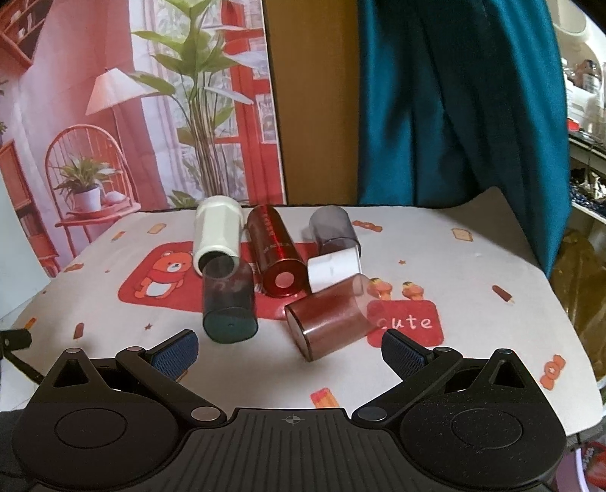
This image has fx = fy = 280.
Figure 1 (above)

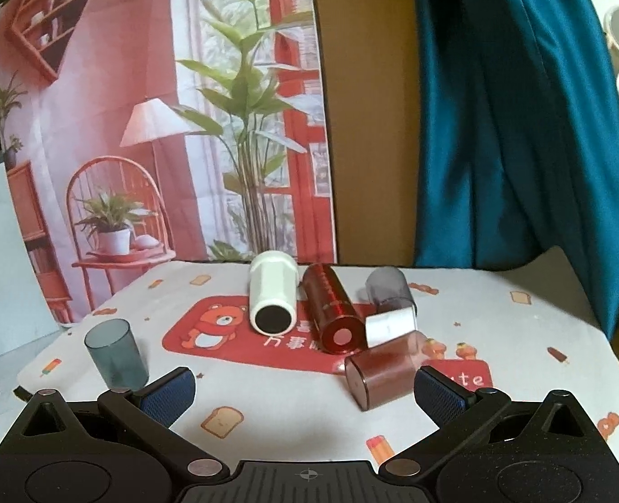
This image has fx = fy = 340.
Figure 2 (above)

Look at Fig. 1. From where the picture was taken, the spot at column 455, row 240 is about 444 millimetres away.
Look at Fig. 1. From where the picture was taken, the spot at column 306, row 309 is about 273 millimetres away.
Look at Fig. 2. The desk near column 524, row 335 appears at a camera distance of 418 millimetres.
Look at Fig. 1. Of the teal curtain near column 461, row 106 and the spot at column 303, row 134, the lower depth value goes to the teal curtain near column 461, row 106.
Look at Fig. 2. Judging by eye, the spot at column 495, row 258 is 605 millimetres from the camera.
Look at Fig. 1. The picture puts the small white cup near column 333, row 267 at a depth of 342 millimetres.
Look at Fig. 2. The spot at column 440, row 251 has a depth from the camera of 649 millimetres.
